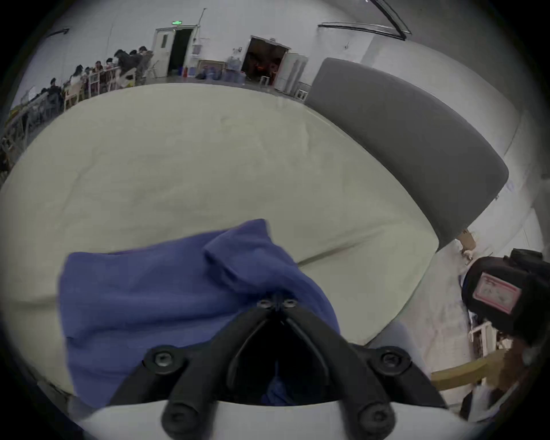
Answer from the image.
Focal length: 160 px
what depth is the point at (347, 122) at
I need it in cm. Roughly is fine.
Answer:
86
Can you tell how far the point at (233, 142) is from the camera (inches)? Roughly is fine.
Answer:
13
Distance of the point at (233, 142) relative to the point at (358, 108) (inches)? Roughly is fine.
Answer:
35
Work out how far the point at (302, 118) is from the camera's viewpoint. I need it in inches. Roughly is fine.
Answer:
29
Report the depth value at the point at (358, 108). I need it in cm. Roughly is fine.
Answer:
76
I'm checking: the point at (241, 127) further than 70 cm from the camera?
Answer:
no
